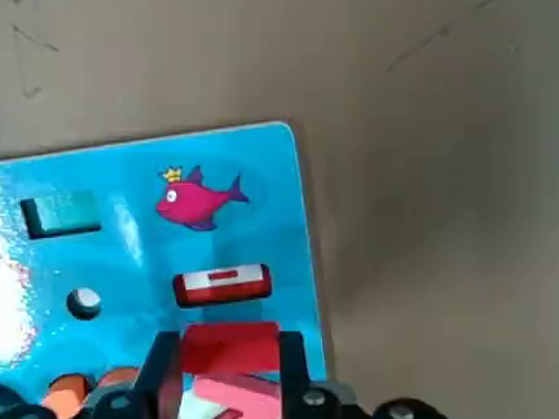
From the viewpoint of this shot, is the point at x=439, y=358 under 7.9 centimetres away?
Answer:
No
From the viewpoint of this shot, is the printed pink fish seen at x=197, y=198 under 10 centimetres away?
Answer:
No
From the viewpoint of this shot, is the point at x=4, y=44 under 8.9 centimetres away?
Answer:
No
